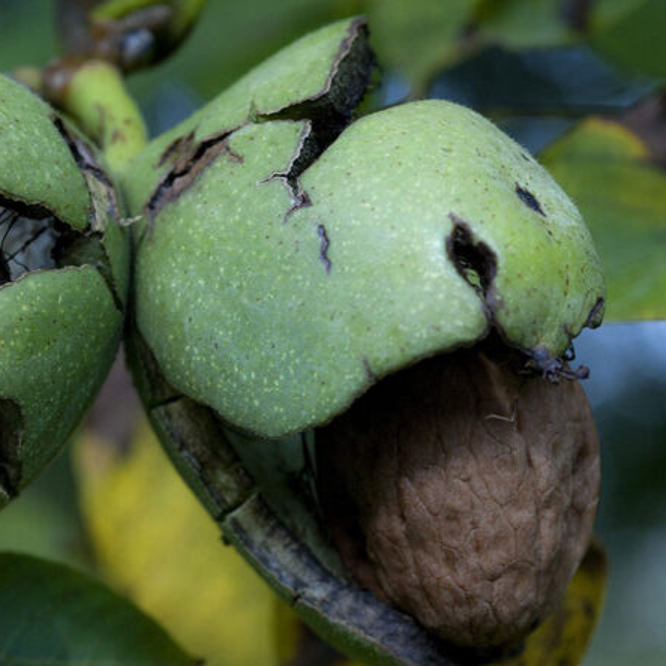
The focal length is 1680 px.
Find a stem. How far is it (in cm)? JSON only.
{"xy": [104, 111], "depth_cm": 17.4}
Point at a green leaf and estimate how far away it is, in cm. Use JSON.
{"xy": [9, 645], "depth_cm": 16.5}
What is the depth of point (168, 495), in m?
0.201
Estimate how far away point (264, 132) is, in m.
0.151
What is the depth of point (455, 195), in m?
0.139
